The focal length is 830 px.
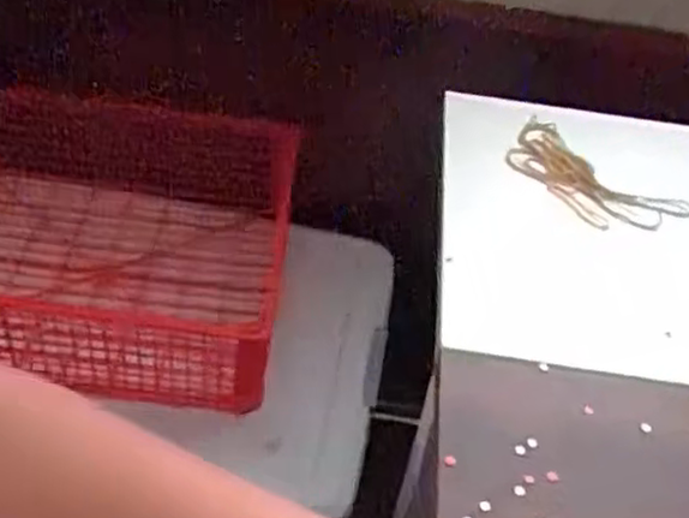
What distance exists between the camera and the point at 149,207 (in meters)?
1.09

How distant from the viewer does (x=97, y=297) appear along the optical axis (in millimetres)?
1095

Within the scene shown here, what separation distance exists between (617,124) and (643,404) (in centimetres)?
30.2

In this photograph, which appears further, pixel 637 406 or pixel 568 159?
pixel 568 159

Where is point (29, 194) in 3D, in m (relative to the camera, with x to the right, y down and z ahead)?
(-0.423, -0.087, 1.099)

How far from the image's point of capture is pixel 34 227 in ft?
3.63

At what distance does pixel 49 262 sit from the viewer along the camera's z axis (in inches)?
43.31

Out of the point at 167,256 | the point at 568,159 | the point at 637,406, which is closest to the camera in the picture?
the point at 637,406

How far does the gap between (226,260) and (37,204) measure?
26.7 centimetres

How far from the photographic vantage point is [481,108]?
708mm

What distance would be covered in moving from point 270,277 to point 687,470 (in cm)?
70.2

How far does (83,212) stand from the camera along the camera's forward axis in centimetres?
110.1

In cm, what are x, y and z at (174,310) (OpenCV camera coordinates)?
(-22.6, 6.8, 110.1)

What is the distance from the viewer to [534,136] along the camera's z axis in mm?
675

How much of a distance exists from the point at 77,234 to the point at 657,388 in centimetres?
82.3

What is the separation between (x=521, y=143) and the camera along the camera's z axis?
0.67 meters

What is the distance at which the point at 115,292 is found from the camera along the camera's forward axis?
1100 mm

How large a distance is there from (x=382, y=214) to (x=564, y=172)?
48.7 cm

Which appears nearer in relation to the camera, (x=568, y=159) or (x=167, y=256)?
(x=568, y=159)

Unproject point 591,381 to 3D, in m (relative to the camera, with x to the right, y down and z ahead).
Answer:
(0.144, 0.071, 0.488)

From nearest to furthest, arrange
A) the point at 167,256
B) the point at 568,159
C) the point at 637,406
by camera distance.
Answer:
the point at 637,406
the point at 568,159
the point at 167,256

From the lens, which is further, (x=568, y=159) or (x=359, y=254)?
(x=359, y=254)

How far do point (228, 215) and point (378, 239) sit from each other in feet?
0.70
